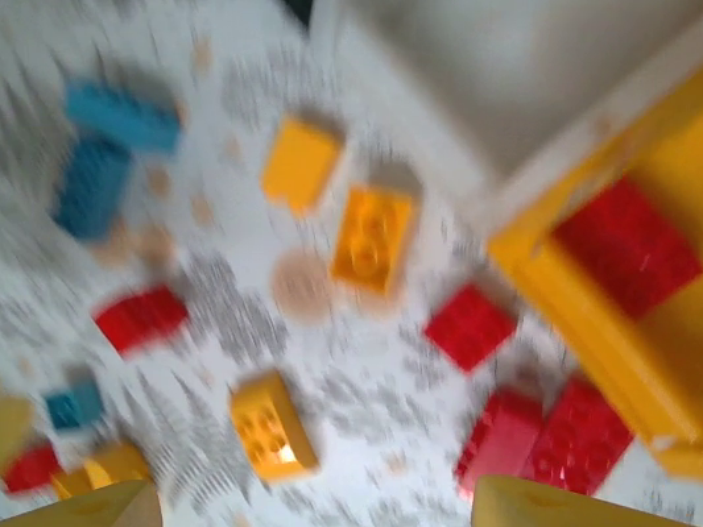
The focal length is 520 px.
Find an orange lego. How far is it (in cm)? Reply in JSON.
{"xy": [277, 447], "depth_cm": 28.9}
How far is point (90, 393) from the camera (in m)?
0.365
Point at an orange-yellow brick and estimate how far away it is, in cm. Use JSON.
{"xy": [304, 154], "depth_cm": 26.0}
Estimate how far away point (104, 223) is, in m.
0.334
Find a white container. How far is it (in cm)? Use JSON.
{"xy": [500, 87], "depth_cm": 22.8}
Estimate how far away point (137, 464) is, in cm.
35.8
